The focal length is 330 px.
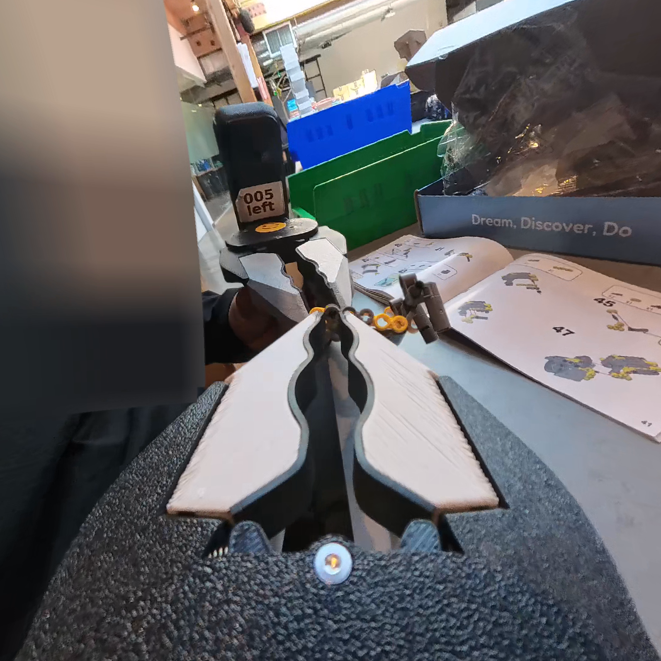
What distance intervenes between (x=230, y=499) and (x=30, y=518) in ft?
0.477

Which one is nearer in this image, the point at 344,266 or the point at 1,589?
the point at 1,589

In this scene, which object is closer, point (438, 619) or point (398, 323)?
point (438, 619)

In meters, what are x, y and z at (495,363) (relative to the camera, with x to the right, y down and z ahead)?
(0.119, 0.025, 0.237)

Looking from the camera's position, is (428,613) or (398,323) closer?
(428,613)

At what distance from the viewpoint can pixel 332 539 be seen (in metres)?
0.167

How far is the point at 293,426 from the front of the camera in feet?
0.261

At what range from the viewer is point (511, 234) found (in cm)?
35.7

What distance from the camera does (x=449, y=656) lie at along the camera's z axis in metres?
0.040

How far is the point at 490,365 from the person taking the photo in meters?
0.237

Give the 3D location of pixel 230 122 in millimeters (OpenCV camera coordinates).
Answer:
(-66, -136, 231)

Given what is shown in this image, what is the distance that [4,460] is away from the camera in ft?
0.505

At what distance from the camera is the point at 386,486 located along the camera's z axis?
0.216 ft

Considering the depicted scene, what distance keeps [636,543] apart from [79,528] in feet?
0.803

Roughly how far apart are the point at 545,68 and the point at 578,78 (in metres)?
0.032

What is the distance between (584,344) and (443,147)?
323 millimetres

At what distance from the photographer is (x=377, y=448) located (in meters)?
0.074

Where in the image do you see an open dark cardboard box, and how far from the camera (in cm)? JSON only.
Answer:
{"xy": [583, 218], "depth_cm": 29.4}
